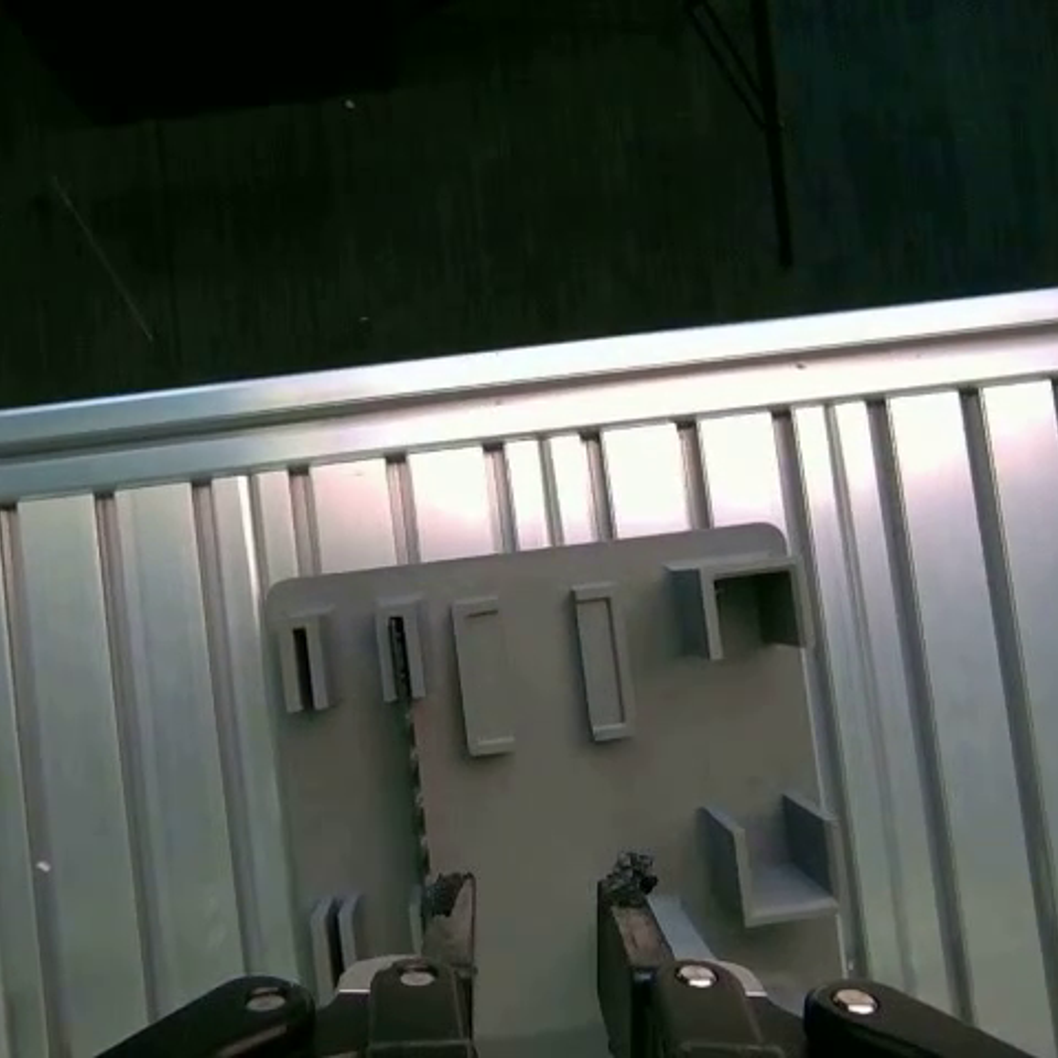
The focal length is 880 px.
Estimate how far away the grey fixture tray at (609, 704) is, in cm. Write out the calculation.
Real size ≈ 20.7 cm
Edges: (290, 834), (813, 772)
Size in the image = √((813 − 290)² + (834 − 772)²) = 527 px
Depth = focal length × real size / size in the image = 880 × 20.7 / 527 = 34.6 cm
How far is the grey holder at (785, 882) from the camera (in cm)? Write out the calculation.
Real size ≈ 4.5 cm
Edges: (713, 870), (837, 850)
Size in the image = √((837 − 713)² + (870 − 850)²) = 126 px
Depth = focal length × real size / size in the image = 880 × 4.5 / 126 = 31.4 cm
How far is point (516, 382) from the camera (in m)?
0.355
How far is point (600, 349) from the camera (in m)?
0.357
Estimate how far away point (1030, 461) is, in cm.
35.8
